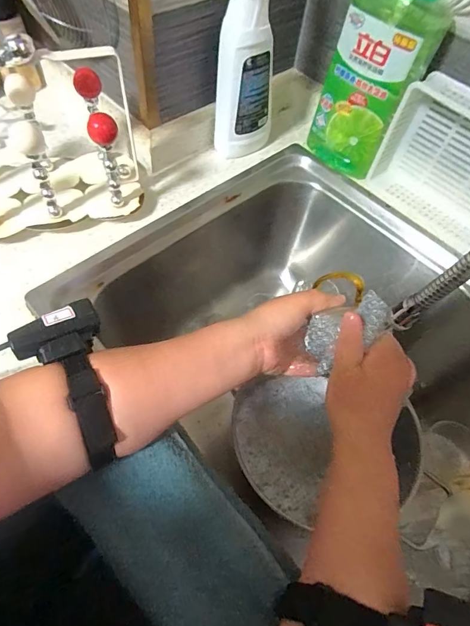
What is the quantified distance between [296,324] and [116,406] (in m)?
0.18

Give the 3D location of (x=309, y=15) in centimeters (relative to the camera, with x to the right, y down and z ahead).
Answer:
(10.4, -42.0, 56.5)

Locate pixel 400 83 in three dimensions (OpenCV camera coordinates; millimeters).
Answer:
(191, -265, 463)

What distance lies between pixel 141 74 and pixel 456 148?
39.3 centimetres

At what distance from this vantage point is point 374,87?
47.7 centimetres

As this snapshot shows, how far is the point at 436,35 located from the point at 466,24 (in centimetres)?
4.3

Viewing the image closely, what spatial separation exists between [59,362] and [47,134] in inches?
16.03

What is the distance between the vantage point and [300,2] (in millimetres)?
544

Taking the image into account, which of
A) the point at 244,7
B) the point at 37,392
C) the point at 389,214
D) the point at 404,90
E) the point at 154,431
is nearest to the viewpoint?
the point at 37,392

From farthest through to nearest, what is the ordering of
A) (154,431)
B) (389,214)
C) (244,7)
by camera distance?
(389,214) > (244,7) > (154,431)

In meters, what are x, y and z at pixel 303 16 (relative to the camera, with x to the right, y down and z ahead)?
(0.095, -0.415, 0.562)

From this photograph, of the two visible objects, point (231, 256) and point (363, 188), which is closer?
point (363, 188)

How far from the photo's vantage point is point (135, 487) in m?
0.32

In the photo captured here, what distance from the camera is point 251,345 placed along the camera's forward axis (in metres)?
0.36

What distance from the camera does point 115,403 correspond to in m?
0.30

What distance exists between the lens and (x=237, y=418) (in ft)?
1.80

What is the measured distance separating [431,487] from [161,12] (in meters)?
0.67

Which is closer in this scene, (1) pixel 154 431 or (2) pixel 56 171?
(1) pixel 154 431

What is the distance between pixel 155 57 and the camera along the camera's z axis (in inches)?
17.99

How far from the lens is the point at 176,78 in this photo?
19.36 inches

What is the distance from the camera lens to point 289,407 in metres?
0.57

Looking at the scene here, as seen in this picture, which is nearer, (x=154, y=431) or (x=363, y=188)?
(x=154, y=431)

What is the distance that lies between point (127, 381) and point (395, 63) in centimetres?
45.0
